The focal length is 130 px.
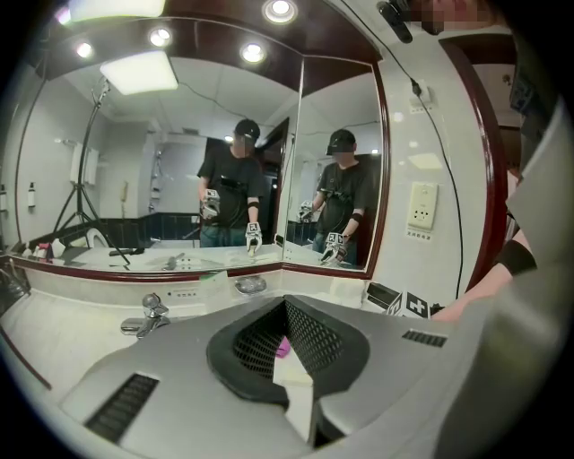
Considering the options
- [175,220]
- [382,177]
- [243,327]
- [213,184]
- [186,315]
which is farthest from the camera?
[175,220]

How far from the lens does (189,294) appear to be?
1.214 feet

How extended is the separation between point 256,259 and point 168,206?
2.09 m

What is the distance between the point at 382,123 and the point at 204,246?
131.0 centimetres

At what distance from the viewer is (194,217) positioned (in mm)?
2115

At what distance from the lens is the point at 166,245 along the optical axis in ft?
6.05

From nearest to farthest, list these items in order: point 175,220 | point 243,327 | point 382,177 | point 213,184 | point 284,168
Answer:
point 243,327
point 382,177
point 213,184
point 284,168
point 175,220

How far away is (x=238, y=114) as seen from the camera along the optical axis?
123.9cm

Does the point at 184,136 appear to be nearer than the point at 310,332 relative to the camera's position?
No

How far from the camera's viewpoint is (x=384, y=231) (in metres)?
0.46

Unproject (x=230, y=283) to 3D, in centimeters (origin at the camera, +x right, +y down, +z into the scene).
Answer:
(-18.3, 19.7, 42.6)

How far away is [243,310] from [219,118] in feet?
6.58

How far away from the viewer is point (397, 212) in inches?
16.14

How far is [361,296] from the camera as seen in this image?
18.29 inches

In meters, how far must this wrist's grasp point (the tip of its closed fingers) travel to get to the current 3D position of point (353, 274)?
0.50

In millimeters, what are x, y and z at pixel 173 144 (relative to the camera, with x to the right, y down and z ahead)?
(-1765, -1320, 1606)

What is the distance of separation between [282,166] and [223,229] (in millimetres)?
723

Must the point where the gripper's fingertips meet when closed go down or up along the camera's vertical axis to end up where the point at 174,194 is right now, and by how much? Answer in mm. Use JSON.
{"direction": "up", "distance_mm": 593}

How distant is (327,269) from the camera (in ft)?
1.70

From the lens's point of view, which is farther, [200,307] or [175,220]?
[175,220]

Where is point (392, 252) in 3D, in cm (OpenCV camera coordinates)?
(41.3, 9.8, 42.6)

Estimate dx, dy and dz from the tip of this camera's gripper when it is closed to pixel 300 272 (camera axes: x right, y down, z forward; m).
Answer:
(0.063, 0.136, 0.421)

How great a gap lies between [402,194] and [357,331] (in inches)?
21.62

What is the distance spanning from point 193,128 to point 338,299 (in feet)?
8.18

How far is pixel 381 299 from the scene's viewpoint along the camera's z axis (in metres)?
0.44

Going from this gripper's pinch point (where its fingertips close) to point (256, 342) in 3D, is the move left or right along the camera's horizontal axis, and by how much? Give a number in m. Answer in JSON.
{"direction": "left", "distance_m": 0.024}
